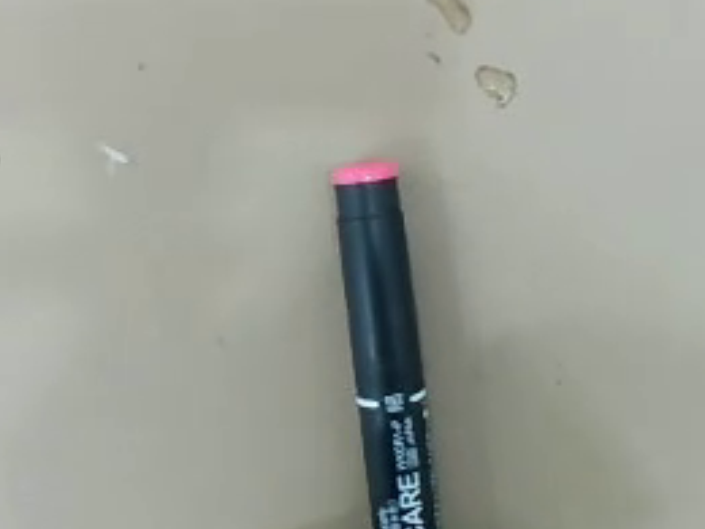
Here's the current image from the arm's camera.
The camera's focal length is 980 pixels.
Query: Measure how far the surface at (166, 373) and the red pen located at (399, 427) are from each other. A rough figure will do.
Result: approx. 38 mm
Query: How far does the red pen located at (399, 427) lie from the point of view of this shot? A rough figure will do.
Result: approx. 140 mm
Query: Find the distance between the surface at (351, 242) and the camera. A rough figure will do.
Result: approx. 137 mm
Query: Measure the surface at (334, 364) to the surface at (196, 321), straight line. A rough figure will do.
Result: approx. 22 mm
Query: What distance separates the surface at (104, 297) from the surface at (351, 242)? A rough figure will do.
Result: approx. 41 mm
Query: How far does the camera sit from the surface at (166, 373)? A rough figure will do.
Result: approx. 150 mm
